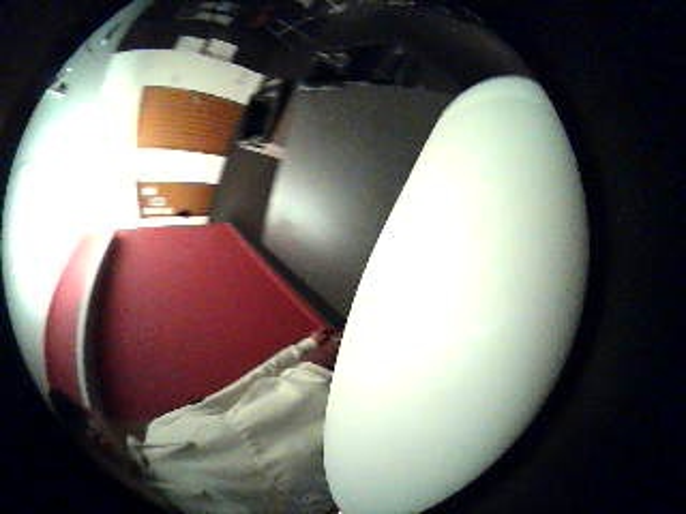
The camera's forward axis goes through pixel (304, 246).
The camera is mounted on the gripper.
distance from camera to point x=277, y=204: 25 inches
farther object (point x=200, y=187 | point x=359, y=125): point x=200, y=187
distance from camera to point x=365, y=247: 16 inches
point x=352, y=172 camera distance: 16 inches
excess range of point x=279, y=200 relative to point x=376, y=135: 11 inches
